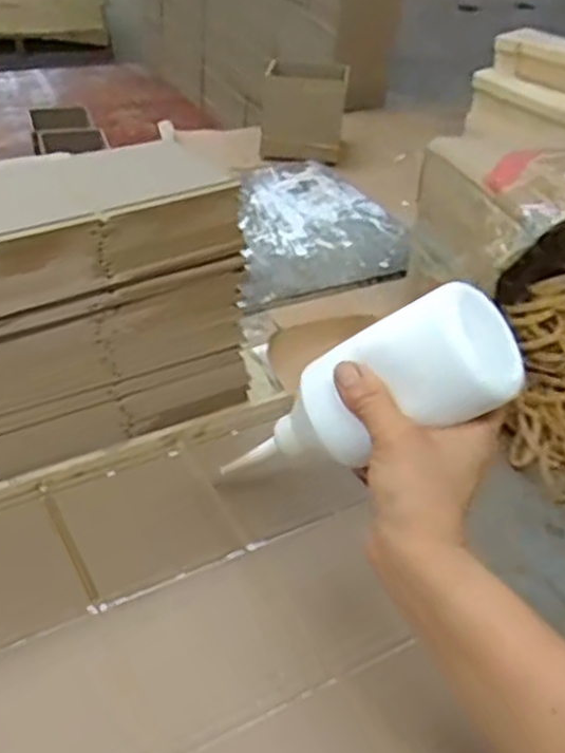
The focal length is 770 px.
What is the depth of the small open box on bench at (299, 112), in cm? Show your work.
Edge pixels: (304, 63), (304, 160)
True size ~ 13.4 cm
Apparent size = 160 - 63 = 97 px
Distance = focal length * true size / apparent size = 770 * 13.4 / 97 = 106.4 cm
